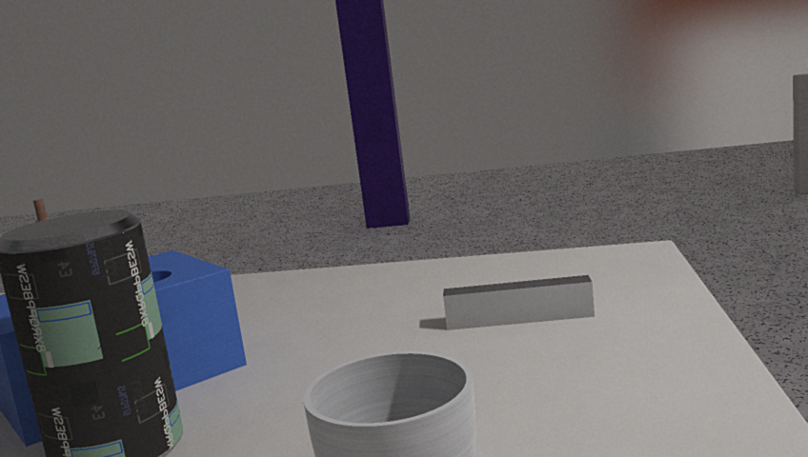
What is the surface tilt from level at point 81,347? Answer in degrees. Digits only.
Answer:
90
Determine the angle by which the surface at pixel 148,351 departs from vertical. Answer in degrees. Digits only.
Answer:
0
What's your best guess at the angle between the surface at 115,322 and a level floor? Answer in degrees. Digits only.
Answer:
90
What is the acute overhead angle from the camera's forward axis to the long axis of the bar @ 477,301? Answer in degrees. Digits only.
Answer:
85
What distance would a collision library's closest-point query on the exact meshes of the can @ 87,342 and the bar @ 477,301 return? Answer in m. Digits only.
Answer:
0.181
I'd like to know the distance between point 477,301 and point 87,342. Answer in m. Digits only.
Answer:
0.247
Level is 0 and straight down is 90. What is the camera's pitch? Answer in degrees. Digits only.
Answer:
13
